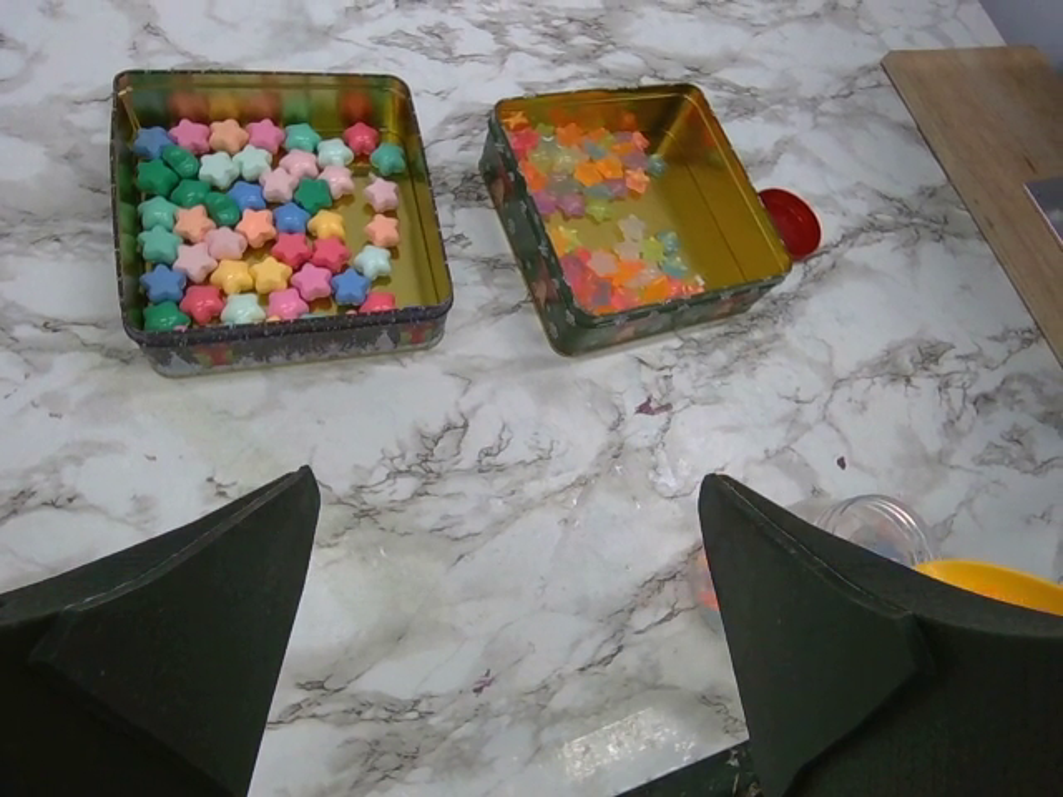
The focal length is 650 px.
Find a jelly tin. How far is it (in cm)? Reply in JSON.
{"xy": [150, 98], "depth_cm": 39.1}
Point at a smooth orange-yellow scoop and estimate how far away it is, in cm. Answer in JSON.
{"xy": [1017, 588], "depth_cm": 26.9}
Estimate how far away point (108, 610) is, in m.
0.08
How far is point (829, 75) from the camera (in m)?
0.62
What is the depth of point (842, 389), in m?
0.49
